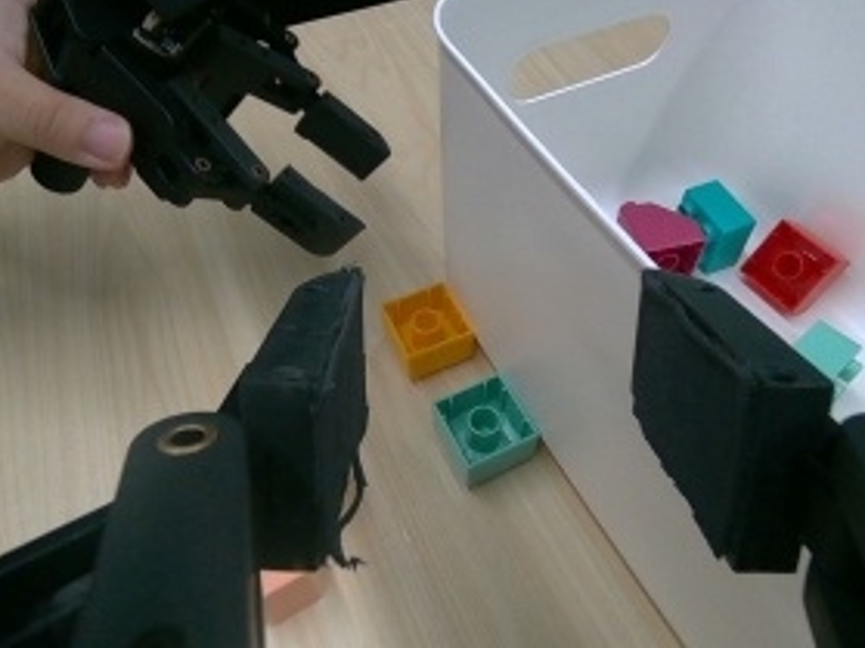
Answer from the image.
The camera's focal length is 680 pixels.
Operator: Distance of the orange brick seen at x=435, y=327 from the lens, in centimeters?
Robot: Approx. 29.3cm.
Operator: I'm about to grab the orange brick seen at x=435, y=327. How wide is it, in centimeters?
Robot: Approx. 3.3cm.
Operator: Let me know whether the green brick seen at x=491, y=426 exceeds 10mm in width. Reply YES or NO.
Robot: YES.
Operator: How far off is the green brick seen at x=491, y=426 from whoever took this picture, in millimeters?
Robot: Approx. 273mm.
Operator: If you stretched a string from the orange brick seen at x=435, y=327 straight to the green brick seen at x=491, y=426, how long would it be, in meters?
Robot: Approx. 0.049m.
